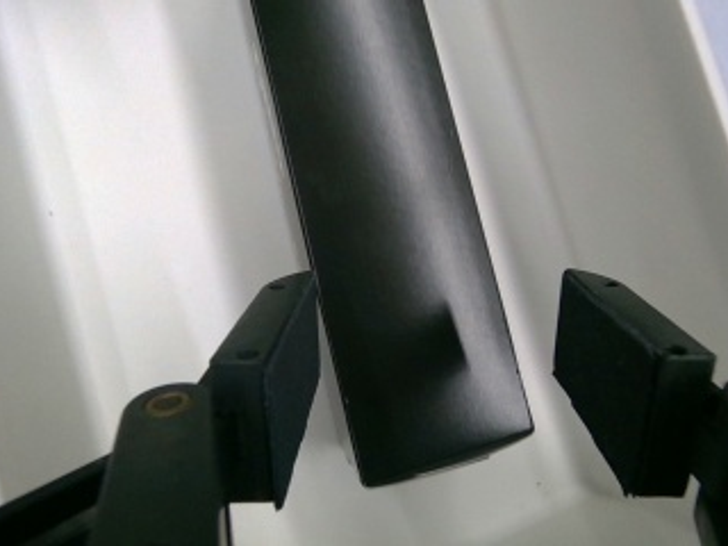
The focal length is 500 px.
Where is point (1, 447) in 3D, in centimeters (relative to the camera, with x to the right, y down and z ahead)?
(-9.6, 4.6, 13.8)

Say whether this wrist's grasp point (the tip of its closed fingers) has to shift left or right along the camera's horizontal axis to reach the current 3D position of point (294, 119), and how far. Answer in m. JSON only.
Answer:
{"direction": "left", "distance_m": 0.034}

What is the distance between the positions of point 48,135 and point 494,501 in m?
0.205

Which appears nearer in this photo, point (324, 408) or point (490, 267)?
point (490, 267)

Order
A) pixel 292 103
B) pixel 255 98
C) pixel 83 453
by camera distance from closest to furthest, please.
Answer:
pixel 292 103 → pixel 83 453 → pixel 255 98

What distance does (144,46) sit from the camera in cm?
18.3

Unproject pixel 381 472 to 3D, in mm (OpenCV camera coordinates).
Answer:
(4, 49, 122)

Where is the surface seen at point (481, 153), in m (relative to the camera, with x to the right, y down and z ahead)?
(0.048, -0.049, 0.200)

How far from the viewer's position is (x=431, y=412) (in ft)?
0.413

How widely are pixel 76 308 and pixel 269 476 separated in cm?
12.6

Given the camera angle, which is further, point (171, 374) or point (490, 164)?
point (490, 164)

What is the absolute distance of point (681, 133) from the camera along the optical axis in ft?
0.449

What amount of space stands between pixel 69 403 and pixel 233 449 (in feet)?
0.380

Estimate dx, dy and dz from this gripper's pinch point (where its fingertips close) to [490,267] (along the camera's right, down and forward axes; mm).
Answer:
(18, -8, 22)

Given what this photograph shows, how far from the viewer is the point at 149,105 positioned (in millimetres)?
180

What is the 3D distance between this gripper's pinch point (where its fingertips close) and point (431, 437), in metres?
0.038

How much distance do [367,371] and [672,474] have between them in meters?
0.071

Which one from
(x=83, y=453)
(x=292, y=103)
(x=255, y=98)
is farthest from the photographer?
(x=255, y=98)

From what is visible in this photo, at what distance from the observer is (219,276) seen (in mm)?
177

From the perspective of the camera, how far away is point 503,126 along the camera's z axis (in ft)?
0.662

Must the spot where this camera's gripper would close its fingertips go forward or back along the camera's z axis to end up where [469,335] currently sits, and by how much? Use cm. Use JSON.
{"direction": "forward", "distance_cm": 1.9}

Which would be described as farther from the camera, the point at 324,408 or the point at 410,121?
the point at 324,408

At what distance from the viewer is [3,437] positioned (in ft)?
0.456

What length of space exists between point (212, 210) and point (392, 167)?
0.077m

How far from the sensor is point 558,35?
0.568 ft

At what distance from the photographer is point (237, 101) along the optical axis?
0.186 meters

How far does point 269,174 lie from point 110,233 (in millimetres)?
57
